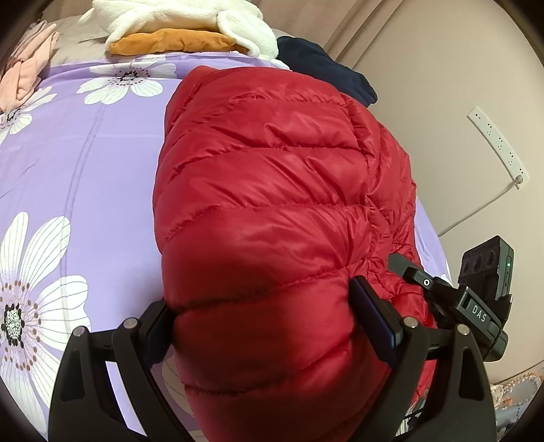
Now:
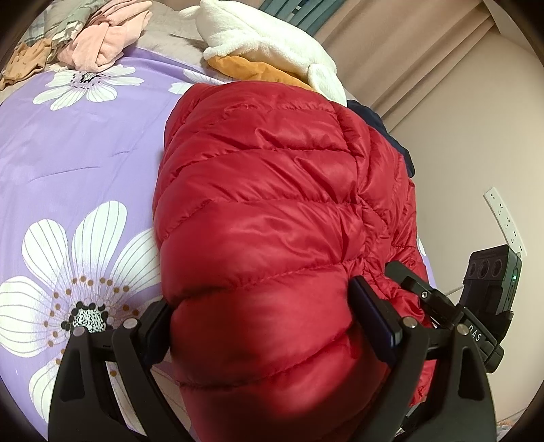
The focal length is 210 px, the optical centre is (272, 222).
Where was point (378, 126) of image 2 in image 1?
[318, 54]
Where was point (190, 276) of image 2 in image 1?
moved
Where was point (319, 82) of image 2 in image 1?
[231, 26]
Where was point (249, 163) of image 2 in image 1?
moved
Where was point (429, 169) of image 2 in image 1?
[402, 98]
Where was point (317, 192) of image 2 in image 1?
moved
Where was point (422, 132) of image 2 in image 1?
[388, 63]
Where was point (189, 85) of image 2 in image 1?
[97, 79]
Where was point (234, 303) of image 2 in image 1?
moved
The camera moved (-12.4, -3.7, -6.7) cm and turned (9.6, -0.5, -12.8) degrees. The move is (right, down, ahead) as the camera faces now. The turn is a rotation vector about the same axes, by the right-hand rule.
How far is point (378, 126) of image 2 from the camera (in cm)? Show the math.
Same point in image 1: (318, 54)
Lens distortion: too large to triangulate
Estimated depth ≈ 57.5 cm
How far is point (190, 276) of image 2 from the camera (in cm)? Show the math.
Same point in image 1: it moved, so can't triangulate
Estimated depth ≈ 7.7 cm
